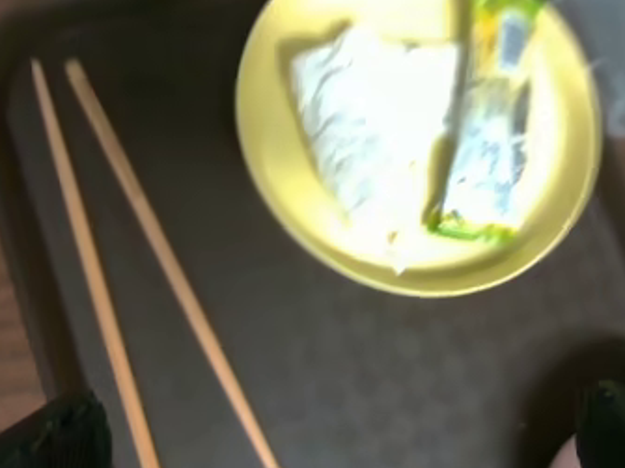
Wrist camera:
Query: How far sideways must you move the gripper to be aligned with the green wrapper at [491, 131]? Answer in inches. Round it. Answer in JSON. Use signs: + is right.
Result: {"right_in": 3}
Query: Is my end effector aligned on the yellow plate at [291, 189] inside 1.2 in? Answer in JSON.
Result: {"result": false}
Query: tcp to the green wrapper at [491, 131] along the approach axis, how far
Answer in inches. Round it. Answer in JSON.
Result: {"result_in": 8}
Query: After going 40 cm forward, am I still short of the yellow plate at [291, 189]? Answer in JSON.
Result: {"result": false}
